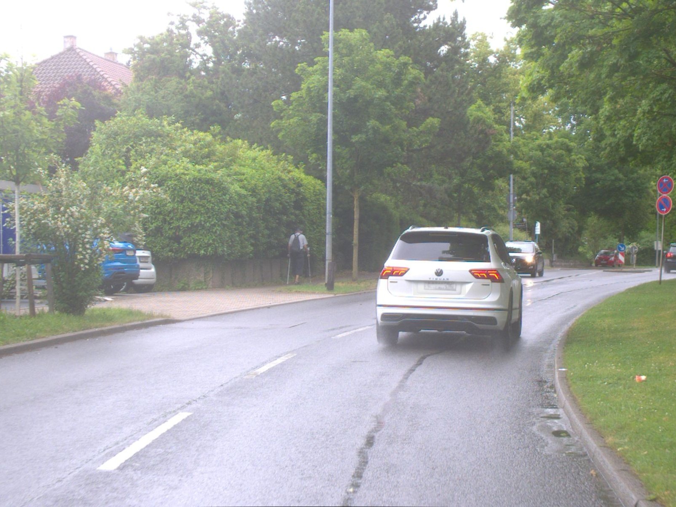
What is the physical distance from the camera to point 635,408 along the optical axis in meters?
12.0

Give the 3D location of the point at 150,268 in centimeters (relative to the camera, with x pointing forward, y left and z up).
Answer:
(3307, 429, -34)

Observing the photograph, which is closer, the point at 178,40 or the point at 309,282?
the point at 309,282

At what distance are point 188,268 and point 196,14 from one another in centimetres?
1995

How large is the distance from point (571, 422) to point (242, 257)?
2670cm

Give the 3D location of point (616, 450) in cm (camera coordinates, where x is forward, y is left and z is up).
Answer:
(1000, -192, -134)

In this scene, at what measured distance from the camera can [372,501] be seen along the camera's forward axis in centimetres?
834

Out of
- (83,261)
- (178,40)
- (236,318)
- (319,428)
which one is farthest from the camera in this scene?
(178,40)

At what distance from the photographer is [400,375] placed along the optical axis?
51.4ft

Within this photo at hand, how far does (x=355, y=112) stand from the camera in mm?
41424

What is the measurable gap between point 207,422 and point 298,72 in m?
38.3

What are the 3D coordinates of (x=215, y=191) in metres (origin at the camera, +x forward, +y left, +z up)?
(37.06, 3.13, 1.57)

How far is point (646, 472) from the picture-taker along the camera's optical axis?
8920 millimetres

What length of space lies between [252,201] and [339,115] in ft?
16.2

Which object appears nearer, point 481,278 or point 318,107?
point 481,278

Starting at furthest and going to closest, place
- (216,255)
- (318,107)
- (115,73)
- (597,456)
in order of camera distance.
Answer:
(115,73)
(318,107)
(216,255)
(597,456)

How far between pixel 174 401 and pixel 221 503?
4.62 m

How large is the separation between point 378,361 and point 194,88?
36.4m

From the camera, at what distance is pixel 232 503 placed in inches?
318

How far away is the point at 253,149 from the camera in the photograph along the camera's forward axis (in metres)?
43.8

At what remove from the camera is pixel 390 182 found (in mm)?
47908

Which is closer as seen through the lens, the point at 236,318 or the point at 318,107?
the point at 236,318

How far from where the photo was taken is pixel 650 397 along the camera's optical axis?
12.9m
